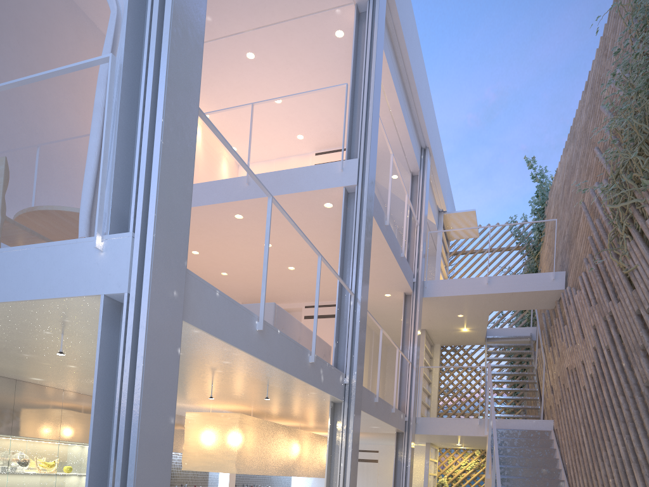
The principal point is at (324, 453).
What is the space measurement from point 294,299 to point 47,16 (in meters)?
2.79

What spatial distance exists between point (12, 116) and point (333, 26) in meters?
2.10

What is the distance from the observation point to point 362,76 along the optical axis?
3.21m

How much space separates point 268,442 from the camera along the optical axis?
13.1ft

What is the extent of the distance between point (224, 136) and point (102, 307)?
405cm

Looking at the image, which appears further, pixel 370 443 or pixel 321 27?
pixel 370 443

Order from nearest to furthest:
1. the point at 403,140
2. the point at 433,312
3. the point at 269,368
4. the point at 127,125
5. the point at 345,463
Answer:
the point at 127,125
the point at 269,368
the point at 345,463
the point at 403,140
the point at 433,312

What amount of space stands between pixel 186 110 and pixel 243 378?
4.08 feet

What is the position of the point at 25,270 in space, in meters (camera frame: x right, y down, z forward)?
(-0.87, -0.53, 1.51)

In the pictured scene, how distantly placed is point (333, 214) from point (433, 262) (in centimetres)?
364

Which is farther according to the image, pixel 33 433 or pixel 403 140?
pixel 403 140

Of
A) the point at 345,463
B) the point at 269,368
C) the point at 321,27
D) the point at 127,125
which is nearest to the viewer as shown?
the point at 127,125

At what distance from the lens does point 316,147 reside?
15.5ft

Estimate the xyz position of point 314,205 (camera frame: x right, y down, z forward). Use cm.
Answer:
(-7, -164, 346)

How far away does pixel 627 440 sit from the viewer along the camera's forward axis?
8.64 ft

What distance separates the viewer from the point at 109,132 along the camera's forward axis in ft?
4.67

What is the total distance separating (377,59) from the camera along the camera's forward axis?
10.6 ft

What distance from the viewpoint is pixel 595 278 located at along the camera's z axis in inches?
136

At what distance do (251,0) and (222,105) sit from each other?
1039mm

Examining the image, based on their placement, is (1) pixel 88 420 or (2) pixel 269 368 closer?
(2) pixel 269 368

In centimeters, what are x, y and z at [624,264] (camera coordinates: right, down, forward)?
(158, -99, 275)

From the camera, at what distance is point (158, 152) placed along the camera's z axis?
54.1 inches

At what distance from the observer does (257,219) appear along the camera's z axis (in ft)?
12.2
